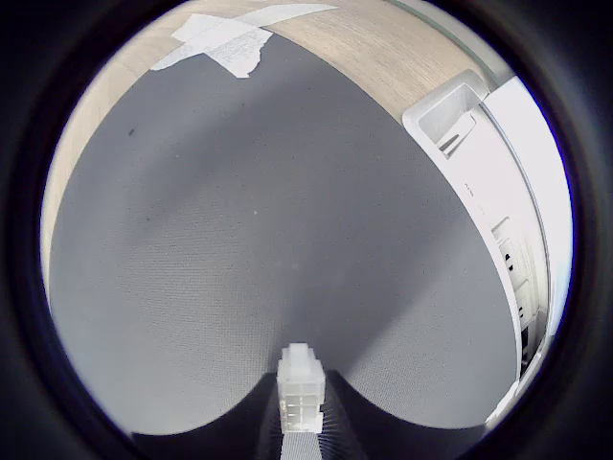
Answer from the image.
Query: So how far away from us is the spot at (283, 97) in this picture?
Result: Looks like 0.08 metres.
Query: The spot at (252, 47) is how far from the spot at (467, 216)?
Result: It's about 0.12 metres.
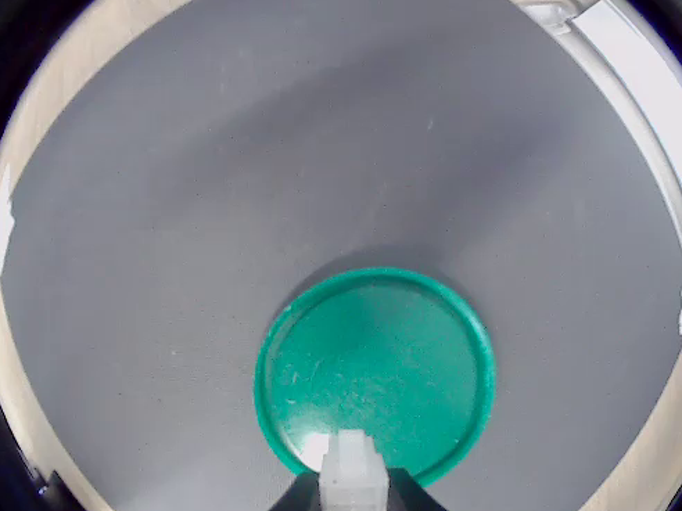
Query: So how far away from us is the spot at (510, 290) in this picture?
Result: Looks like 0.14 metres.
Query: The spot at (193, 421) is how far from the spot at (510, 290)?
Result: It's about 0.13 metres.
